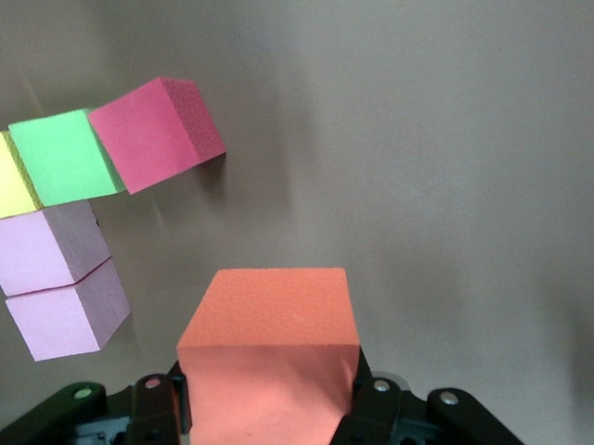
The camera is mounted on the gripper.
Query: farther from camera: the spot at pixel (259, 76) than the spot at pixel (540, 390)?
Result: No.
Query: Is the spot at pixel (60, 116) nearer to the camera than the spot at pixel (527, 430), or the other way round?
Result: spot at pixel (60, 116)
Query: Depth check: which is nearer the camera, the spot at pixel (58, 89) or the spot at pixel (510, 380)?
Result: spot at pixel (58, 89)
